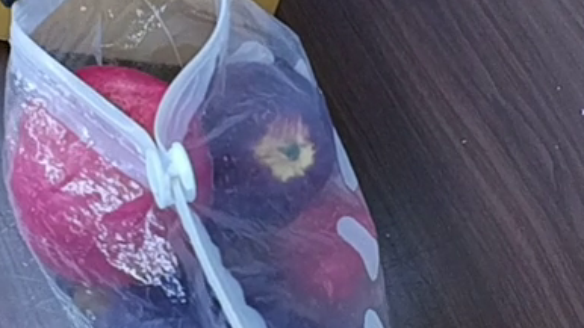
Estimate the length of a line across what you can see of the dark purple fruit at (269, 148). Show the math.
True size: about 5.7 cm
Edge pixels: (259, 64), (280, 226)
Size in pixels = sqrt((280 - 259)^2 + (226 - 64)^2) = 163 px
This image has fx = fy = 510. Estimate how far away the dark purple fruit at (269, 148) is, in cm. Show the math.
Depth = focal length * true size / size in pixels = 510 * 5.7 / 163 = 17.8 cm
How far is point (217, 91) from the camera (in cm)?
15.5
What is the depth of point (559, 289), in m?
0.362
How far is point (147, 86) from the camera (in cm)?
15.7
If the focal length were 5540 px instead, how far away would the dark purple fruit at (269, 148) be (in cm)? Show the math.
Depth = focal length * true size / size in pixels = 5540 * 5.7 / 163 = 193.7 cm
